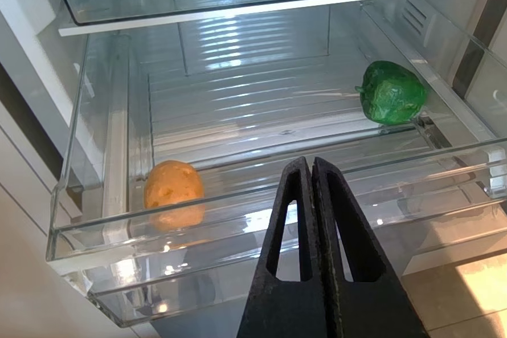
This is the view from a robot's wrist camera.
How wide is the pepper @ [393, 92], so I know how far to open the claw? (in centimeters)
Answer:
approx. 8.5 centimeters
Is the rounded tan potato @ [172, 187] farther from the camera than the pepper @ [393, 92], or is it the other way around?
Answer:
the pepper
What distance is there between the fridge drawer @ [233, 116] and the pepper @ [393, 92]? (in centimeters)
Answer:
approx. 22.1 centimeters
